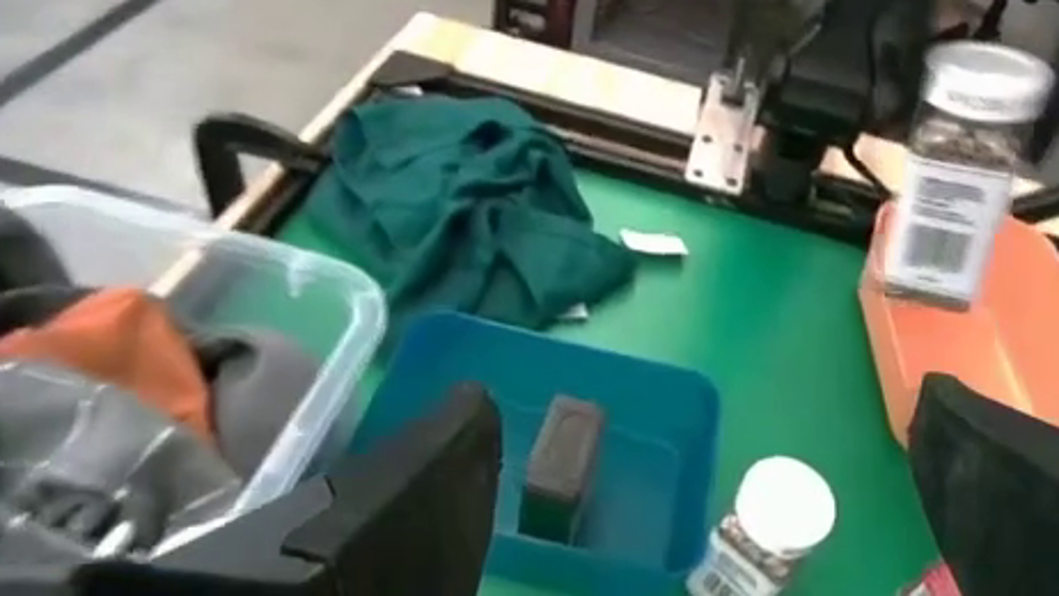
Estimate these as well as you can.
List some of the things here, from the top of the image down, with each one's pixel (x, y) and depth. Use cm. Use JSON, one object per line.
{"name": "green cloth", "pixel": [477, 207], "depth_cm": 54.3}
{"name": "white paper scrap", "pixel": [638, 241], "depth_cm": 59.5}

